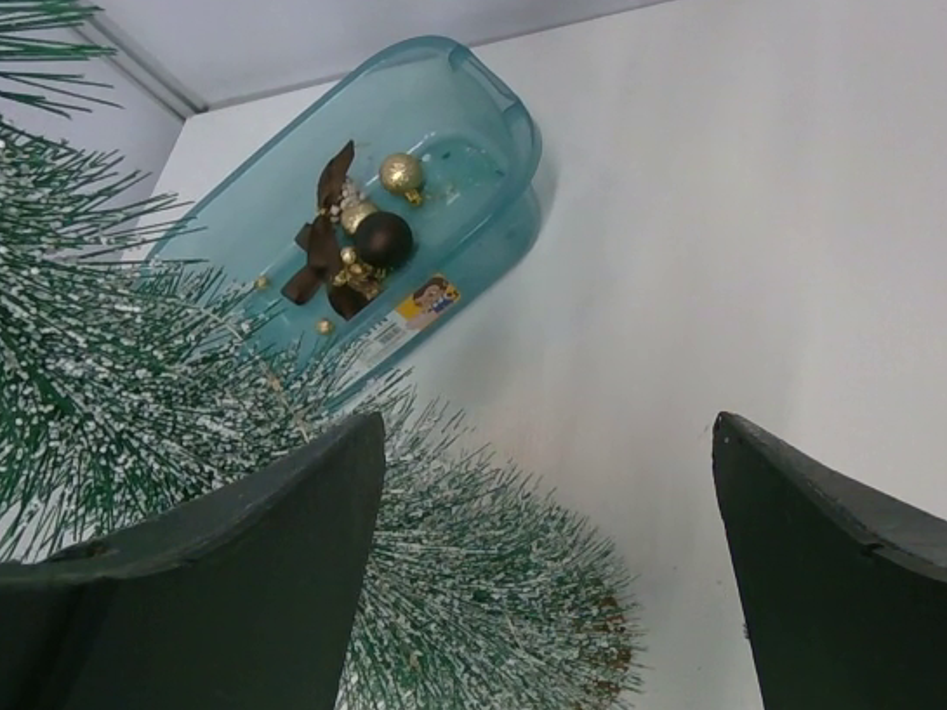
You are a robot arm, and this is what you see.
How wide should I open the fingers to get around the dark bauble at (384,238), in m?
0.047 m

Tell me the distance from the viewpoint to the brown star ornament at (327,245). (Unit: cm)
57.1 cm

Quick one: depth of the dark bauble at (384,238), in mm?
544 mm

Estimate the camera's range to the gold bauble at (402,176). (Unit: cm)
58.4 cm

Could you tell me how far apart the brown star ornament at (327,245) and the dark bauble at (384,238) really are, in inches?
2.4 in

